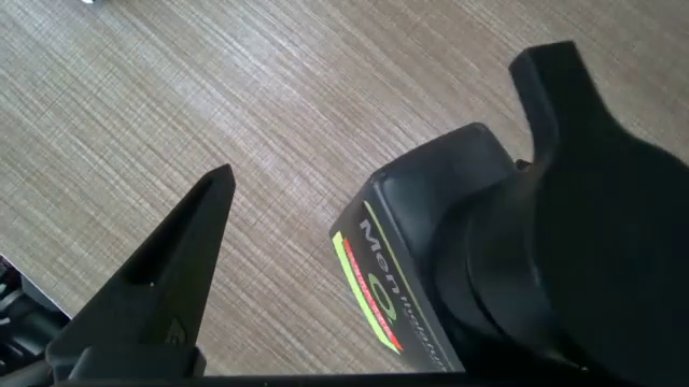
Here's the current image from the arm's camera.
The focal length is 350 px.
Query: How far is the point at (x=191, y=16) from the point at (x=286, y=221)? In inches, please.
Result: The distance of the point at (x=191, y=16) from the point at (x=286, y=221) is about 4.8 in.
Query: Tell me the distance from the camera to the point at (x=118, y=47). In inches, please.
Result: In this image, the depth of the point at (x=118, y=47) is roughly 7.4 in.
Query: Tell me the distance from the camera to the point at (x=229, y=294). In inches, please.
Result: The point at (x=229, y=294) lies at roughly 7.1 in from the camera.
